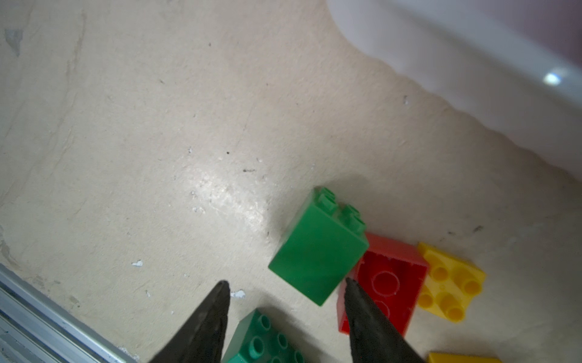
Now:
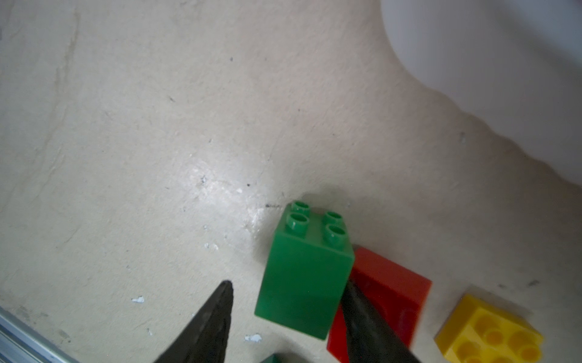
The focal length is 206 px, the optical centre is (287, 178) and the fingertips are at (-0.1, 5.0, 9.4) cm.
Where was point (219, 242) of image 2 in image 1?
[205, 206]
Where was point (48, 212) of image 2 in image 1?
[60, 187]
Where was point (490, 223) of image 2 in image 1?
[435, 175]
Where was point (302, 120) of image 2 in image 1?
[270, 93]
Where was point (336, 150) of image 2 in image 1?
[300, 117]
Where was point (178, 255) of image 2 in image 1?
[171, 220]
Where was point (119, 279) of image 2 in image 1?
[120, 246]
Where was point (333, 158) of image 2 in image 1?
[298, 125]
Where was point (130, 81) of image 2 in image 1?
[127, 68]
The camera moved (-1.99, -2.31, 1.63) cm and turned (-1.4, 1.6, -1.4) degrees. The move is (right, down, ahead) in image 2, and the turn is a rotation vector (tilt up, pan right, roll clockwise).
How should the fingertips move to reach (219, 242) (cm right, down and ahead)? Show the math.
Same point in image 1: (205, 206)
Lens distortion: small
Corrected for the turn = (205, 206) rotated by (1.4, -1.6, 1.4) degrees = (198, 199)
Parallax in y = 199 - 242 = -43 px
Pixels from centre = 199 - 178 = 21 px
Depth = (focal length × move down - pixels from centre × move ahead) / parallax = (206 × (-2.31) - 21 × 1.63) / (-43) = (-475.86 - 34.23) / (-43) = -510.09 / (-43) = 11.9 cm
Right of the camera ≈ -4.0 cm
Down from the camera ≈ 3.5 cm
Offset = (right, down, depth) - fingertips = (-4.0, 3.5, 11.9) - (-0.1, 5.0, 9.4) = (-3.9, -1.5, 2.5) cm
Would the fingertips close on that exact spot? no
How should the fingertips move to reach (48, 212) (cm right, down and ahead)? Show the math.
Same point in image 1: (60, 187)
Lens distortion: small
Corrected for the turn = (60, 187) rotated by (1.4, -1.6, 1.4) degrees = (47, 176)
Parallax in y = 176 - 212 = -36 px
Pixels from centre = 176 - 178 = -2 px
Depth = (focal length × move down - pixels from centre × move ahead) / parallax = (206 × (-2.31) - (-2) × 1.63) / (-36) = (-475.86 - (-3.26)) / (-36) = -472.6 / (-36) = 13.1 cm
Right of the camera = (x - centre x) × depth / focal length = (48 - 287) × 13.1 / 206 = -15.2 cm
Down from the camera = (y - centre y) × depth / focal length = (212 - 178) × 13.1 / 206 = 2.2 cm
Offset = (right, down, depth) - fingertips = (-15.2, 2.2, 13.1) - (-0.1, 5.0, 9.4) = (-15.1, -2.8, 3.7) cm
Would the fingertips close on that exact spot? no
